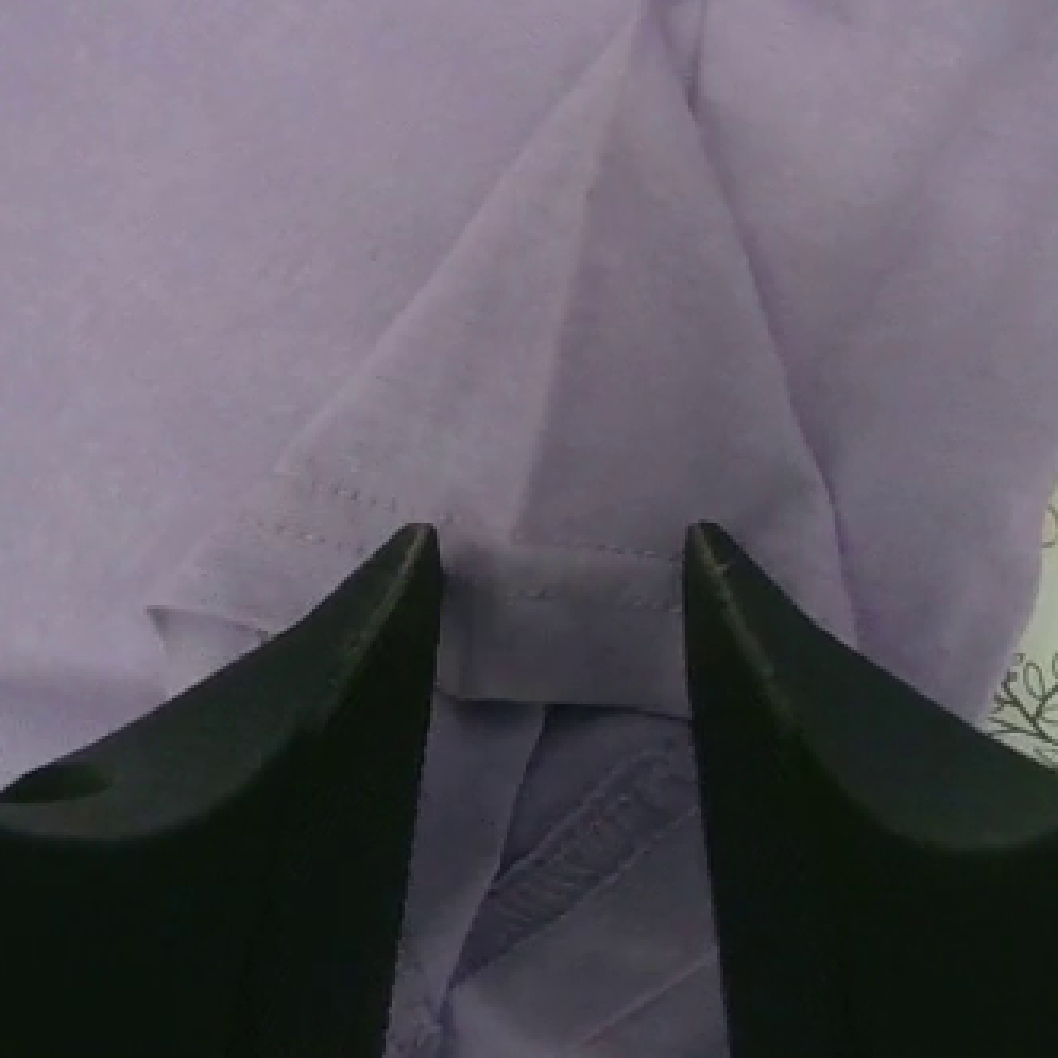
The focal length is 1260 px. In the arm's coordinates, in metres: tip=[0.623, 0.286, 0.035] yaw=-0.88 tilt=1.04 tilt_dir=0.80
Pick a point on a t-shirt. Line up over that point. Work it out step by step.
T-shirt: pixel (180, 122)
Going straight down, the gripper lands at: (556, 551)
Error right in the image ≈ -0.052 m
Error up in the image ≈ 0.058 m
Image right, in the arm's axes = (cos(yaw), sin(yaw)) = (cos(-0.88), sin(-0.88)) = (0.637, -0.771)
Image up, in the arm's axes = (-sin(yaw), cos(yaw)) = (0.771, 0.637)
Move = error right · image right + error up · image up = -0.052 · (0.637, -0.771) + 0.058 · (0.771, 0.637) = (0.012, 0.077) m
New position = tip + move = (0.623, 0.286) + (0.012, 0.077) = (0.635, 0.363) m
Length of the move = √(0.012² + 0.077²) = 0.078 m
Lined up before the move (within 0.02 m)? 0.078 ≥ 0.02, so no
